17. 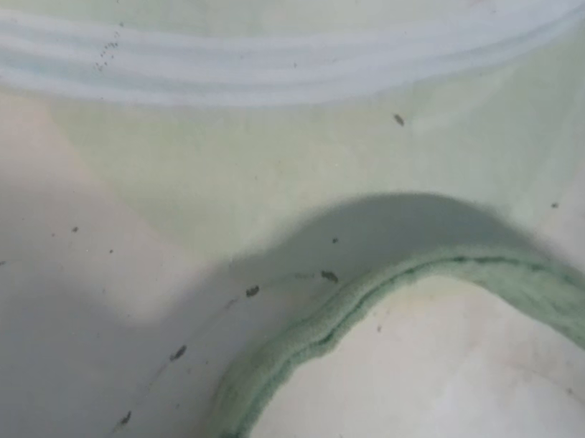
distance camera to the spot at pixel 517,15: 169 mm
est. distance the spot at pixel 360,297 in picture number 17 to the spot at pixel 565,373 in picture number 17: 65 mm
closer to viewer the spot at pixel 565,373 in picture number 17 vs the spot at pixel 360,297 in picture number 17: the spot at pixel 360,297 in picture number 17
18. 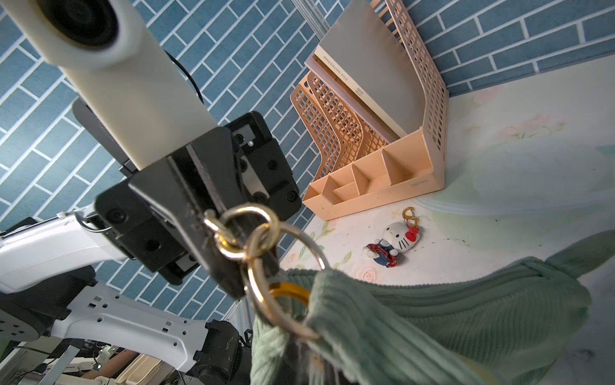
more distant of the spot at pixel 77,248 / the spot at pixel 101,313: the spot at pixel 101,313
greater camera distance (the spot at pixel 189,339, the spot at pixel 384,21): the spot at pixel 384,21
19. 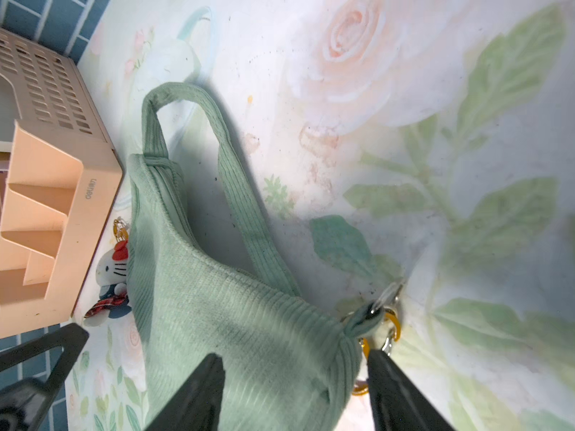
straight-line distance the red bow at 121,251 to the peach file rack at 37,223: 190 mm
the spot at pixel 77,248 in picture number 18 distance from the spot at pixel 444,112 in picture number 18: 675 mm
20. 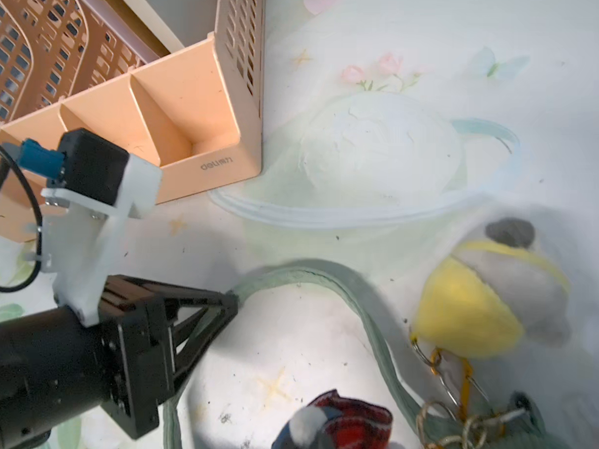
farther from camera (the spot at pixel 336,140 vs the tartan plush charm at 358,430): the spot at pixel 336,140
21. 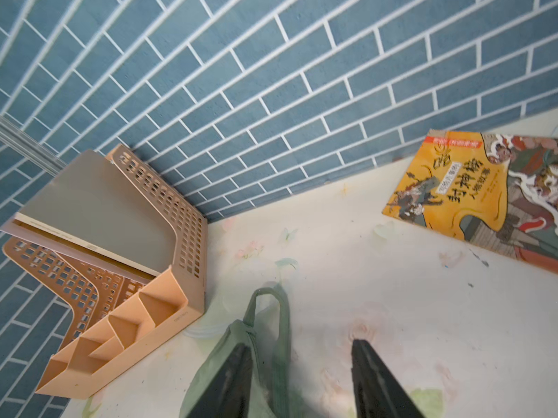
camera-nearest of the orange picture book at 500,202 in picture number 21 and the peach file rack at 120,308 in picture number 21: the orange picture book
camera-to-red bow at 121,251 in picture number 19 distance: 281 mm
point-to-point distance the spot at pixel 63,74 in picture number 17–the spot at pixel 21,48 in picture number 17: 11 mm
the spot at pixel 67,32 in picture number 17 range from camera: 104 mm
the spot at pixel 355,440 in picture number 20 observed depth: 84 mm
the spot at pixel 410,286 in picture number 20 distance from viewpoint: 236 mm
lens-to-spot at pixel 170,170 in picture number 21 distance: 645 mm
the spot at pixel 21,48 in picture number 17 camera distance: 99 mm
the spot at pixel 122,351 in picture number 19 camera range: 332 mm
